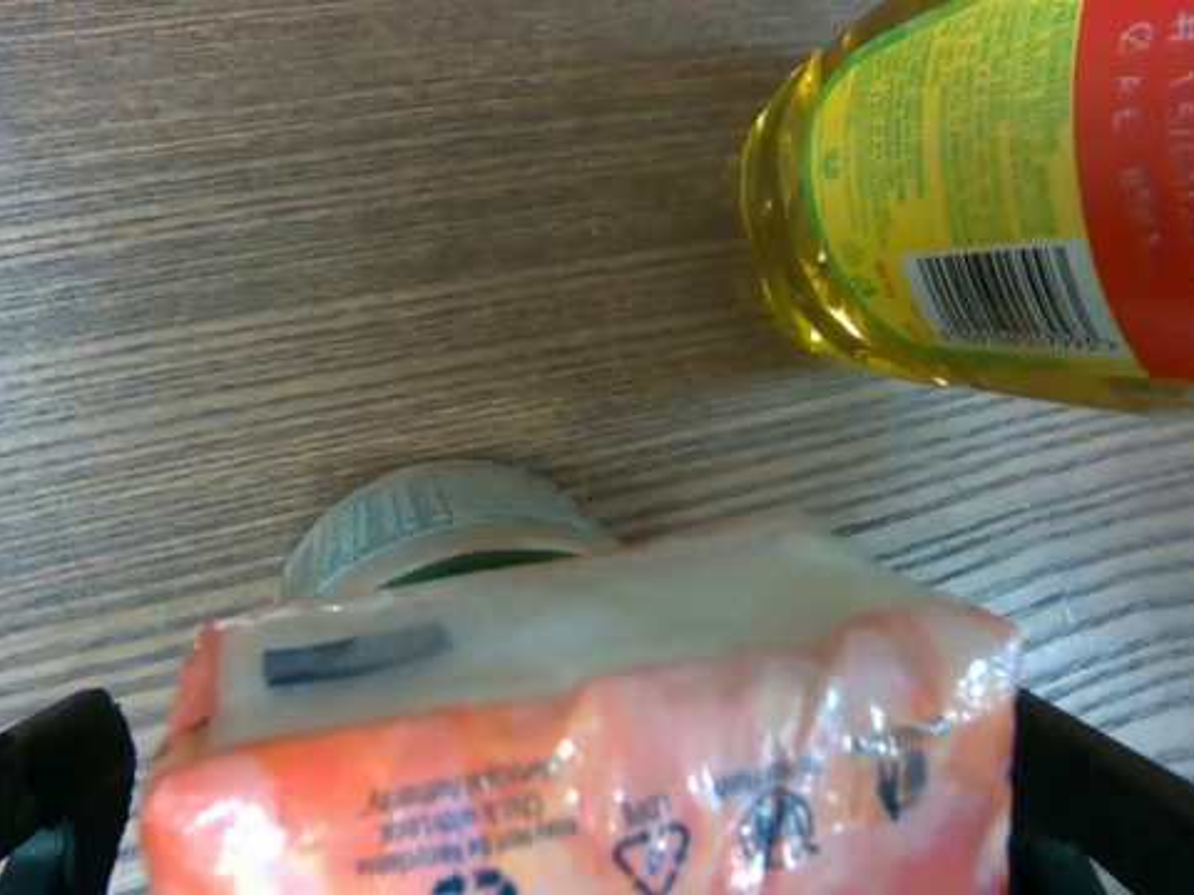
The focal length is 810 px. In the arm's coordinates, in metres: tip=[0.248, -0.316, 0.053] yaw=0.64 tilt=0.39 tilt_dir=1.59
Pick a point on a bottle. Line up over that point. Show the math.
Bottle: at (1045, 170)
Where the gripper would land: (473, 575)
Error right in the picture ≈ 0.054 m
Error up in the picture ≈ 0.066 m
Picture right, in the arm's axes = (cos(yaw), sin(yaw)) = (cos(0.64), sin(0.64)) = (0.802, 0.597)
Picture up, in the arm's axes = (-sin(yaw), cos(yaw)) = (-0.597, 0.802)
Move = error right × picture right + error up × picture up = 0.054 × (0.802, 0.597) + 0.066 × (-0.597, 0.802) = (0.004, 0.085) m
Target = tip + move = (0.248, -0.316) + (0.004, 0.085) = (0.252, -0.231) m
Distance to move = √(0.004² + 0.085²) = 0.085 m
Lined up before the move (within 0.02 m)? 0.085 ≥ 0.02, so no
